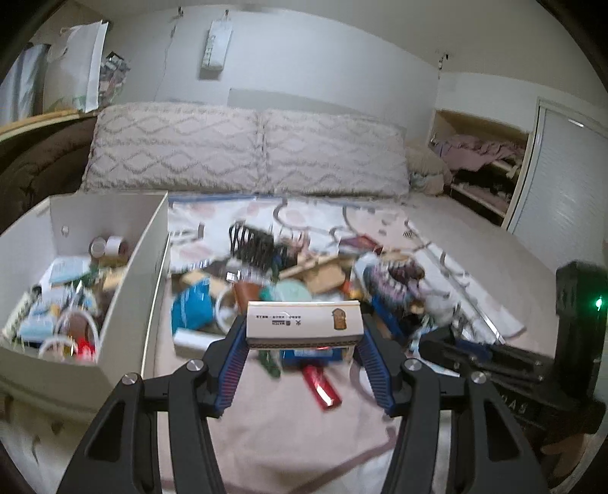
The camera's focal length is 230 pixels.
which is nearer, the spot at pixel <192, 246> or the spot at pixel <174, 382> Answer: the spot at pixel <174, 382>
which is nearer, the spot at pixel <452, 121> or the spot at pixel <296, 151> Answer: the spot at pixel <296, 151>
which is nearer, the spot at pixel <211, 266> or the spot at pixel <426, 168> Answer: the spot at pixel <211, 266>
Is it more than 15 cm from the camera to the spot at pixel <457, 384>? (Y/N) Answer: N
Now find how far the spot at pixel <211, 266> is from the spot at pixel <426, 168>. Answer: 131.0 cm
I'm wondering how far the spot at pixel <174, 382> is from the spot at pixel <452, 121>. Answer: 198.1 cm
